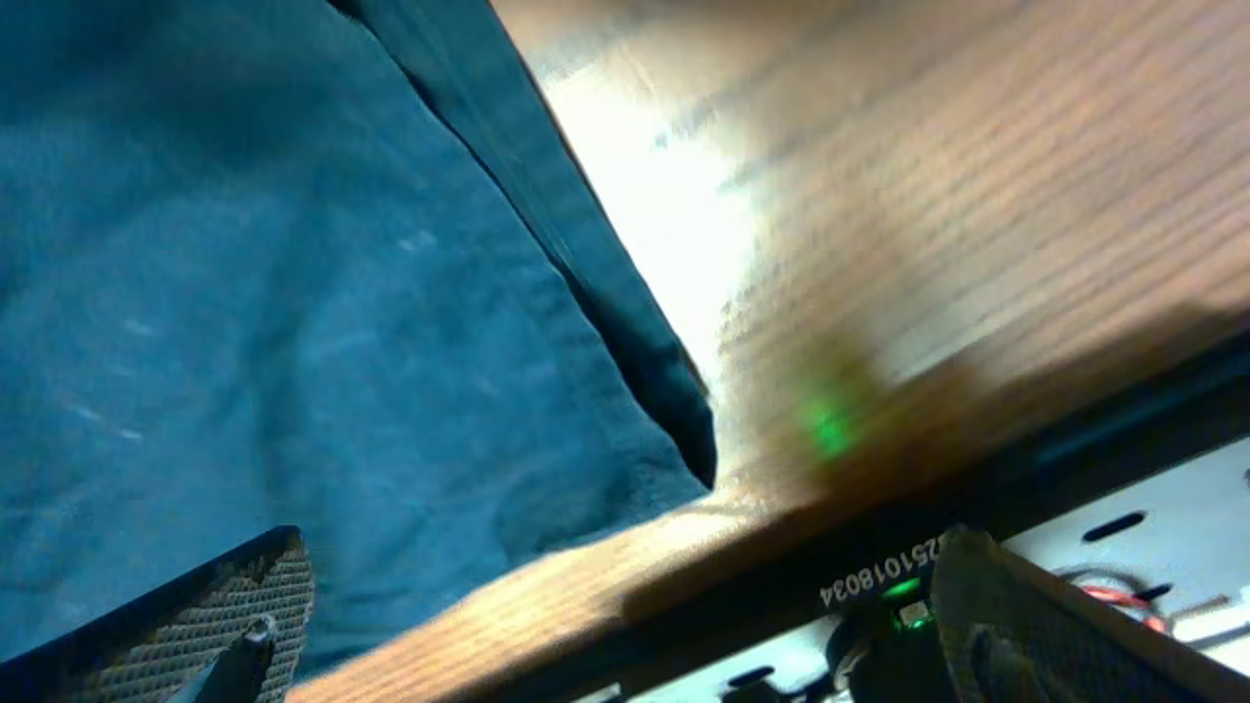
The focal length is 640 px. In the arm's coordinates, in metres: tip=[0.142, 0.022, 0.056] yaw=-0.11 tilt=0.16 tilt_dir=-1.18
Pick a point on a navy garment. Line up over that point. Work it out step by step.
Navy garment: at (340, 342)
Where the gripper would land: (599, 350)
Gap right in the picture ≈ -0.061 m
Gap up in the picture ≈ 0.000 m
Picture right, in the arm's axes = (cos(yaw), sin(yaw)) = (cos(-0.11), sin(-0.11)) = (0.994, -0.110)
Picture up, in the arm's axes = (-sin(yaw), cos(yaw)) = (0.110, 0.994)
Move = gap right × picture right + gap up × picture up = -0.061 × (0.994, -0.110) + 0.000 × (0.110, 0.994) = (-0.061, 0.007) m
Goal = tip + move = (0.142, 0.022) + (-0.061, 0.007) = (0.081, 0.029) m
Distance to move = √((-0.061)² + 0.007²) = 0.061 m
Lined up before the move (within 0.02 m)? 0.061 ≥ 0.02, so no
